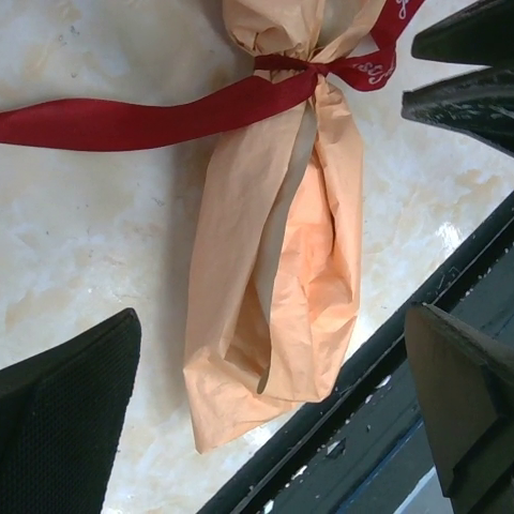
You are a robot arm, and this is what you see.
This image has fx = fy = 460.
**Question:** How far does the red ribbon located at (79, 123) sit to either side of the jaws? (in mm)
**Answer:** left: 93 millimetres

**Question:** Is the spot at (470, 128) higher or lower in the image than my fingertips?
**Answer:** higher

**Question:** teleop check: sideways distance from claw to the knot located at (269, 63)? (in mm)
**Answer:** left: 5 millimetres

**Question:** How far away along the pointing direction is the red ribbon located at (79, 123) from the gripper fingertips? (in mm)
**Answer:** ~105 millimetres

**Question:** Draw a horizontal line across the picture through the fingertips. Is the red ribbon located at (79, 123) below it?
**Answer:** no

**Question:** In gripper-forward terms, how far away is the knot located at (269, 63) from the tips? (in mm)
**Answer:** ~131 millimetres

